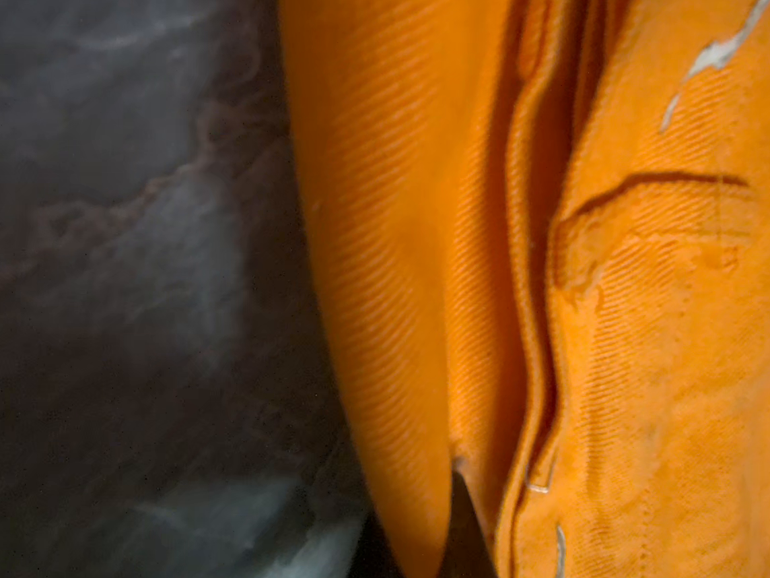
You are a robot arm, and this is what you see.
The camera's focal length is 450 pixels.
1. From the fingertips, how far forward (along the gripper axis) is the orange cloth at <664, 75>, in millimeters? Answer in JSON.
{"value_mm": 22}
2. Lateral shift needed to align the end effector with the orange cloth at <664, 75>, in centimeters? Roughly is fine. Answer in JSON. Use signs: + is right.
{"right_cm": 4}
